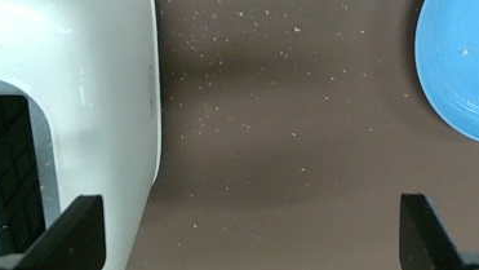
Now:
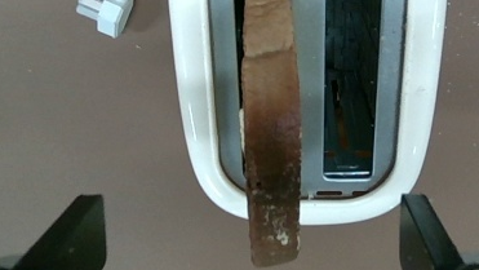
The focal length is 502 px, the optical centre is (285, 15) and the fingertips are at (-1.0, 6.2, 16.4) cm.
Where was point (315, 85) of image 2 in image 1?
out of view
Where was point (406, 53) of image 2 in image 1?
[61, 202]
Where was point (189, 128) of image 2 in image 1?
out of view
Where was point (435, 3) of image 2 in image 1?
[80, 156]
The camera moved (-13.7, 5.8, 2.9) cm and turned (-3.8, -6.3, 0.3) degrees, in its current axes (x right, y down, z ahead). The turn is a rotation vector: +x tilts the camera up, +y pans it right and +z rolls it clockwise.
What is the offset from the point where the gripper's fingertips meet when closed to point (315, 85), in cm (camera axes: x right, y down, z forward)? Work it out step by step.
In image 1: out of view, so can't triangulate
Depth ≈ 24.1 cm
Right of the camera = (x − centre x) × depth / focal length = (315 − 285) × 24.1 / 502 = 1.4 cm
Down from the camera = (y − centre y) × depth / focal length = (85 − 15) × 24.1 / 502 = 3.4 cm
Offset = (right, down, depth) − fingertips = (1.4, 3.4, 24.1) − (-1.0, 6.2, 16.4) = (2.4, -2.8, 7.7) cm
Is that point where the fingertips would close? no
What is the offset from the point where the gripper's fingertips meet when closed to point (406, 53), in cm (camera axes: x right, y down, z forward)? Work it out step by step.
In image 1: (61, 202)
Lens distortion: small
Without the rotation = (61, 202) rotated by (3.8, 6.3, -0.3) degrees = (129, 159)
Parallax in x = 129 − 406 = -277 px
Pixels from centre = 129 − 285 = -156 px
Depth = (focal length × move right − pixels from centre × move ahead) / parallax = (502 × (-13.7) − (-156) × 2.9) / (-277) = (-6877.4 − (-452.4)) / (-277) = -6425 / (-277) = 23.2 cm
Right of the camera = (x − centre x) × depth / focal length = (406 − 285) × 23.2 / 502 = 5.6 cm
Down from the camera = (y − centre y) × depth / focal length = (53 − 15) × 23.2 / 502 = 1.8 cm
Offset = (right, down, depth) − fingertips = (5.6, 1.8, 23.2) − (-1.0, 6.2, 16.4) = (6.6, -4.4, 6.8) cm
Is that point where the fingertips would close? no
